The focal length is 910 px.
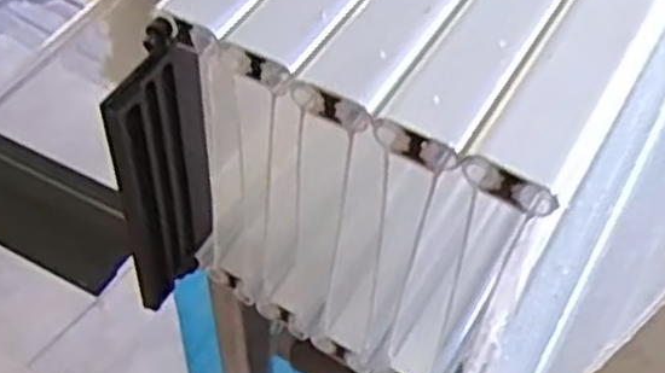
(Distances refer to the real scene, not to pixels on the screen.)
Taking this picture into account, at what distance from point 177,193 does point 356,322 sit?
47mm

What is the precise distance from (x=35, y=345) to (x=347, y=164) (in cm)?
135.5

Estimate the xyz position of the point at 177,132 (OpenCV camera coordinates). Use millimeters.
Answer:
(-32, -11, 185)

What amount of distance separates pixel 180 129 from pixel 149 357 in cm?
124.9

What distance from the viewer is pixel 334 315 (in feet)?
0.642

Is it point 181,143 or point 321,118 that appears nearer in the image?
point 321,118

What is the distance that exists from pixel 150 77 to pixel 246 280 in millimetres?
64

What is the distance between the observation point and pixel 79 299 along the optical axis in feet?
4.633

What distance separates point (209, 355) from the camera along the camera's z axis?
2.685ft

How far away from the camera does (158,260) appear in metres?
0.196

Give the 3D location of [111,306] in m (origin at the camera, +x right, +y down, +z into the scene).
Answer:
(-0.348, 0.189, 1.413)

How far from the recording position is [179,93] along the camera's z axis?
176 millimetres

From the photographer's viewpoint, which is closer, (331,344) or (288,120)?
(288,120)

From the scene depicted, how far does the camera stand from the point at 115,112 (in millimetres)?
156

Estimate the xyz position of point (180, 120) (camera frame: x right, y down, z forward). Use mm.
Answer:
(-31, -14, 183)

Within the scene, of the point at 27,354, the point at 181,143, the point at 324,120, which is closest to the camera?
the point at 324,120

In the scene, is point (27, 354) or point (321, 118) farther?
point (27, 354)

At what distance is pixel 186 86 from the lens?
17.6 cm

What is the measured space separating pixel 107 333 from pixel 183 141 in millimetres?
1275

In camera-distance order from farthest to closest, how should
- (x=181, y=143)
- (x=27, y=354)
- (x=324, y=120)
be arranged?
(x=27, y=354) > (x=181, y=143) > (x=324, y=120)

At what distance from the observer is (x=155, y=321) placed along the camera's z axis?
1.392 m

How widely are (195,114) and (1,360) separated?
4.407ft

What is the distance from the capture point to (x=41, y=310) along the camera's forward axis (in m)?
1.429
